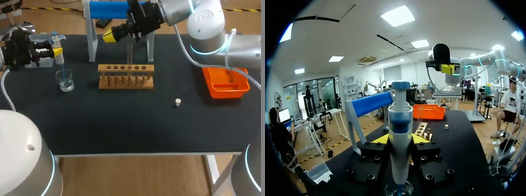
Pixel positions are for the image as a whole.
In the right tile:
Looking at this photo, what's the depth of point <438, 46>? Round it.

That's 10 inches.

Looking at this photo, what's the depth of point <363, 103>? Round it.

That's 13 inches.

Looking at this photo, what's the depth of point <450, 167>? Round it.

That's 9 inches.

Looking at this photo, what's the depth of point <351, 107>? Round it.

That's 11 inches.

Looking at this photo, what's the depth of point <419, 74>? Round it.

That's 208 inches.

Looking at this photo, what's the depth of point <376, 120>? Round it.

That's 111 inches.

